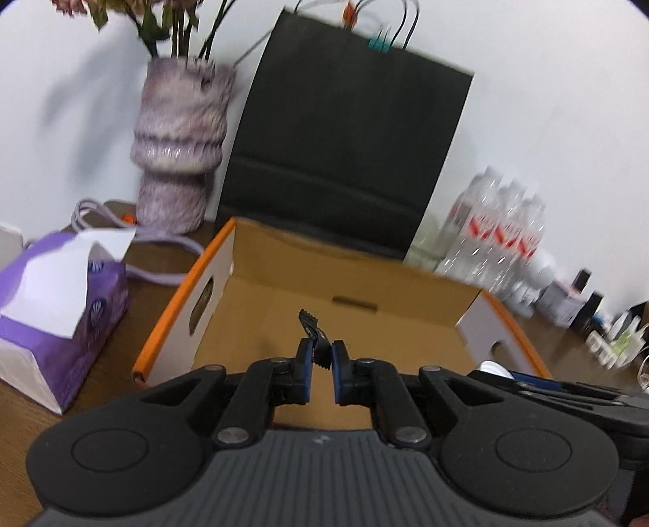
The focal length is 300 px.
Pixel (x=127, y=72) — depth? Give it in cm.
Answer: 34.4cm.
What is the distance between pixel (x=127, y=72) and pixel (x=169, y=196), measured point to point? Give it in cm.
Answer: 26.6cm.
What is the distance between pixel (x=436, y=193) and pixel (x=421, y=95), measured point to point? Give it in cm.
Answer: 20.5cm.
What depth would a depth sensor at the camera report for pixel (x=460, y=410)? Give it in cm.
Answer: 6.5cm.
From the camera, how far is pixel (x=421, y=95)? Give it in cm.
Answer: 30.1cm.
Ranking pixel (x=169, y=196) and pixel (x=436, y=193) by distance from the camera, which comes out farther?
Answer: Pixel (x=436, y=193).
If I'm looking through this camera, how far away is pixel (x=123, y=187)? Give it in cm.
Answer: 44.0cm.
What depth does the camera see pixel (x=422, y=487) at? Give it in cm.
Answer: 4.2cm.
